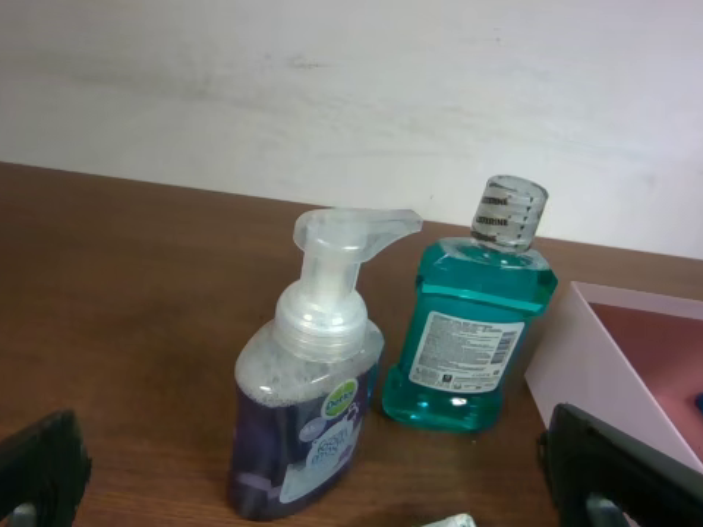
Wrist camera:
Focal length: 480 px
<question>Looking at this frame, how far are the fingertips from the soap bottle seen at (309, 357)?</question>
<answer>11.0 centimeters</answer>
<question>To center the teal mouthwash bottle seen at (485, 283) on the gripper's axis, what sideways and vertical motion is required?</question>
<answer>right: 9.1 centimeters and down: 5.0 centimeters</answer>
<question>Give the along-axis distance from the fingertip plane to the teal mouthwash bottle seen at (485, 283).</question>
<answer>15.6 centimeters</answer>
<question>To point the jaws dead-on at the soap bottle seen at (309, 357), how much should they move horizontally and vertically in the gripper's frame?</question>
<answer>left: 0.3 centimeters and down: 5.4 centimeters</answer>
